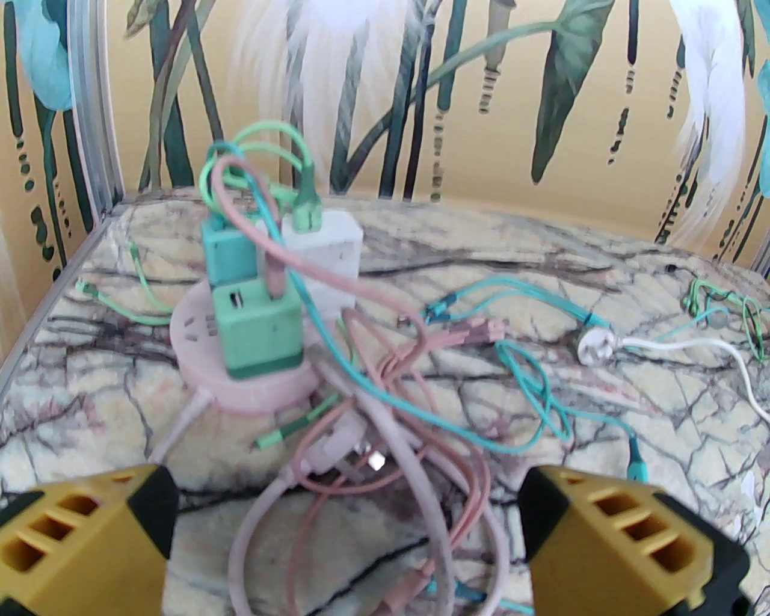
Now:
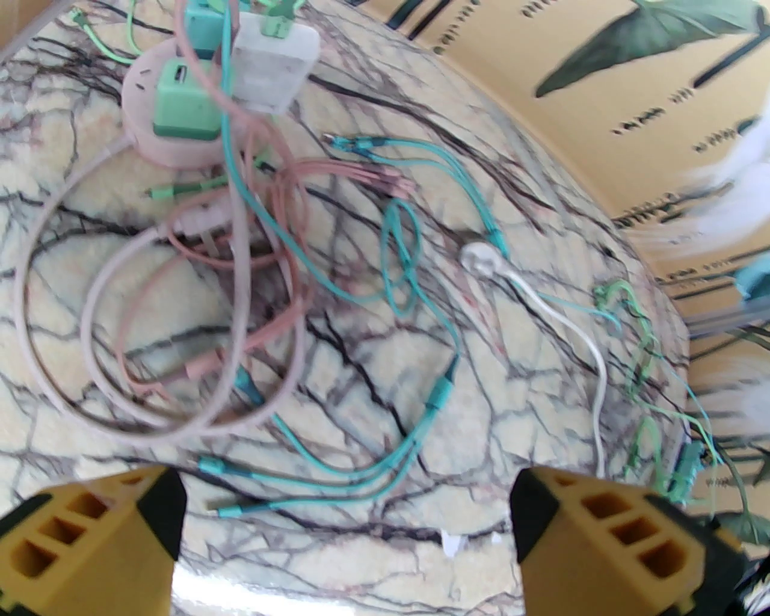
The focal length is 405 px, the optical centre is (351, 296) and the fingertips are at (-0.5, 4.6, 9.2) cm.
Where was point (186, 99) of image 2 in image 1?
[256, 324]
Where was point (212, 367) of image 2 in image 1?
[414, 590]
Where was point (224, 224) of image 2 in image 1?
[356, 444]
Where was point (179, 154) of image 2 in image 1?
[269, 393]
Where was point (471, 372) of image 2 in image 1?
[647, 446]
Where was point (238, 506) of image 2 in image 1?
out of view
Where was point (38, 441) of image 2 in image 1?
out of view
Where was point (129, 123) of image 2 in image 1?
[198, 377]
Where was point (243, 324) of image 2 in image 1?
[444, 529]
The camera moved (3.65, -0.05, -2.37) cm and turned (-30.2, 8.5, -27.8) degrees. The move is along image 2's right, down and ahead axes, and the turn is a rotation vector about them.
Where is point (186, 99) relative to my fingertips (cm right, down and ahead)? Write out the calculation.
Match in image 1: (256, 324)
Lens distortion: too large to triangulate
Depth ≈ 17.1 cm
Right of the camera ≈ -8.3 cm
Down from the camera ≈ -9.9 cm
Offset = (right, down, depth) - fingertips = (-8.3, -9.9, 17.1) - (-0.5, 4.6, 9.2) = (-7.8, -14.5, 7.9) cm
Between the fingers? no
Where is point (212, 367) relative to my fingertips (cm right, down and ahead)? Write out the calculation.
Match in image 1: (414, 590)
Lens distortion: small
Corrected for the turn = (414, 590) rotated by (30.2, -8.5, 27.8) degrees = (276, 328)
Shift in x = 276 - 212 = 64 px
Pixels from centre = 276 - 351 = -75 px
Depth = (focal length · move right - pixels from centre · move ahead) / shift = (405 · 3.65 - (-75) · (-2.37)) / 64 = (1478.25 - 177.75) / 64 = 1300.5 / 64 = 20.3 cm
Right of the camera ≈ -7.4 cm
Down from the camera ≈ 3.7 cm
Offset = (right, down, depth) - fingertips = (-7.4, 3.7, 20.3) - (-0.5, 4.6, 9.2) = (-6.9, -0.9, 11.1) cm
Between the fingers? no
